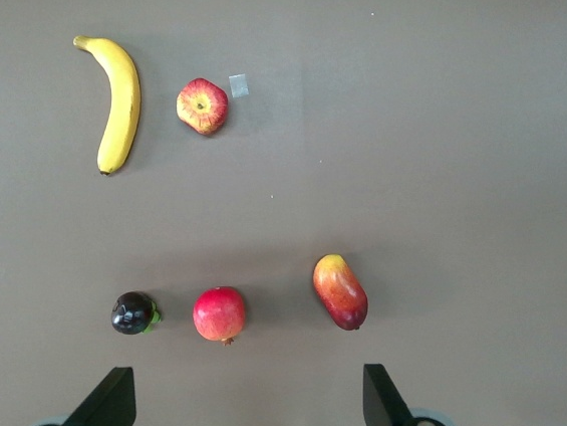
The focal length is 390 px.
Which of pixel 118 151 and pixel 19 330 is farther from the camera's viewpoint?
pixel 19 330

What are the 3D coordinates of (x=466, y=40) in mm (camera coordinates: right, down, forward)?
(264, -249, 573)

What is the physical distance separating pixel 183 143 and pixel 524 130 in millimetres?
513

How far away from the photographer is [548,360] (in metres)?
0.653

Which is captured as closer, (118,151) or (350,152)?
(118,151)

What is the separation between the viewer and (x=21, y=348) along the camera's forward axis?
0.607 m

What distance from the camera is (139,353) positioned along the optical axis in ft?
2.026

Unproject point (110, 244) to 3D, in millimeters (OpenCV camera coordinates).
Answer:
(-266, 49, 590)

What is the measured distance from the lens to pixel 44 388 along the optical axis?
2.032ft

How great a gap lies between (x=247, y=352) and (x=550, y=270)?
1.670 feet

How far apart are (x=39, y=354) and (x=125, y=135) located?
387mm

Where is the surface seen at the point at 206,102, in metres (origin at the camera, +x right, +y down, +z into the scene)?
(-0.102, -0.144, 0.515)

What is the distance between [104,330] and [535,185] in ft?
2.347

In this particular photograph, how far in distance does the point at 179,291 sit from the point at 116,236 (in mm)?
128

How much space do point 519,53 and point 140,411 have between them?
815 millimetres

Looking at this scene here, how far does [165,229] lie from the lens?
1.938ft

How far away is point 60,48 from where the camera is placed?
54.8 centimetres

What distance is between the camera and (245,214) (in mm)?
593

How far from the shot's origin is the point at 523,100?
23.20 inches

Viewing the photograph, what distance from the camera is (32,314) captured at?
600 millimetres
